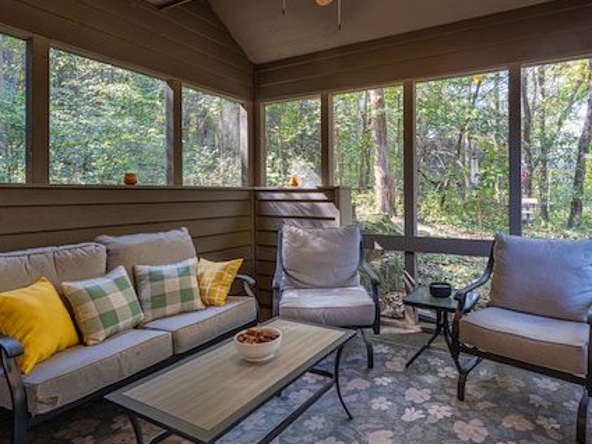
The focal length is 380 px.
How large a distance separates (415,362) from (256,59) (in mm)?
3476

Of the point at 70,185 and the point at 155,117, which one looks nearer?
the point at 70,185

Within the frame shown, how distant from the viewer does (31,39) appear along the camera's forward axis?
268 cm

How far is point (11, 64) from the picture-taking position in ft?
8.69

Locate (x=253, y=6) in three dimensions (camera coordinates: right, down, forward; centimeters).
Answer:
(-39, -209, 363)

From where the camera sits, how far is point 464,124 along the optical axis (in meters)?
3.13

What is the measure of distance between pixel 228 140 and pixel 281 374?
297cm

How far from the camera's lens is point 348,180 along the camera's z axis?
3.82 m

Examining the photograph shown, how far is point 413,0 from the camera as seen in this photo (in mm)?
3003

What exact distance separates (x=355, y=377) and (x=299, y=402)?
0.47 m

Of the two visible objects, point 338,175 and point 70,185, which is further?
point 338,175

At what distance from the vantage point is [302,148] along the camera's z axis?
160 inches

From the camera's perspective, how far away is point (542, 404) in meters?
2.14

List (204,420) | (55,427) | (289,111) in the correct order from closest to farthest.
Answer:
(204,420)
(55,427)
(289,111)

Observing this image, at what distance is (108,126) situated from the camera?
3.14 metres

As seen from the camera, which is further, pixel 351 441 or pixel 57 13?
pixel 57 13

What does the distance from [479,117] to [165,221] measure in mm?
2887

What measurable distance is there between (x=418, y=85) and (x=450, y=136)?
573mm

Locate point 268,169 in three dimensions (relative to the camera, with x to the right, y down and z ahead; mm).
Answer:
(-279, -601, 4309)

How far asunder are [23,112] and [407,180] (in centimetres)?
290

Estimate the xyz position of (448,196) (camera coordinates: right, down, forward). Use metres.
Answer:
(1.40, -0.24, 3.24)

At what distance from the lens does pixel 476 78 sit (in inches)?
120

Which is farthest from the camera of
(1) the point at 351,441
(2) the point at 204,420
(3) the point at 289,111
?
(3) the point at 289,111
